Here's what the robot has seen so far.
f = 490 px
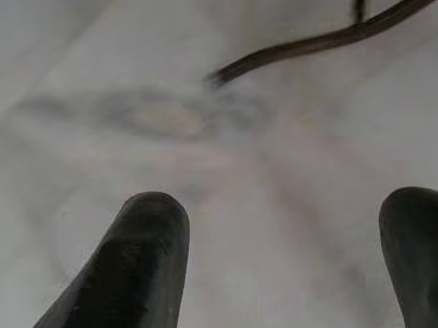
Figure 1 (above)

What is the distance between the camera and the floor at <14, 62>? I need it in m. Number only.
0.839
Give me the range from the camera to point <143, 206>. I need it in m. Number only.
0.094
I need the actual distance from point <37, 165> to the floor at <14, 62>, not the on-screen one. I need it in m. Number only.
0.188
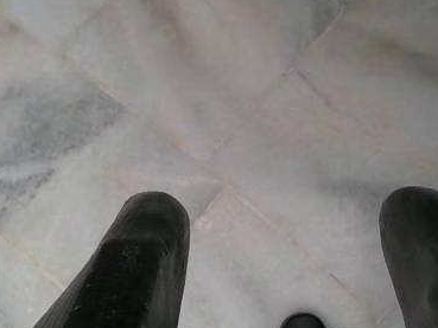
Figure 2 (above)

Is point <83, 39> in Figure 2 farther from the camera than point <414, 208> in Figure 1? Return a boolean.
true
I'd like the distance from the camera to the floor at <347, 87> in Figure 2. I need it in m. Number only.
0.682
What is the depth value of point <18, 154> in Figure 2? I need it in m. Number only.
0.711
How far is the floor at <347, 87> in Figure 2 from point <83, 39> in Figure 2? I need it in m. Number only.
0.389
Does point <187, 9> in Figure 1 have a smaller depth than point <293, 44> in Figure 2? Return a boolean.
false
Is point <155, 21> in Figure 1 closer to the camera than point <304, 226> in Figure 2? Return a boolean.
false
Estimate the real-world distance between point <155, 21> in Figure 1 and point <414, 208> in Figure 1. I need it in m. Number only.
0.783
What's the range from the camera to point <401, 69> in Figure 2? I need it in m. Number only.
0.681
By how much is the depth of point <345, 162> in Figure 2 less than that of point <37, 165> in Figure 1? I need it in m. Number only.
0.120
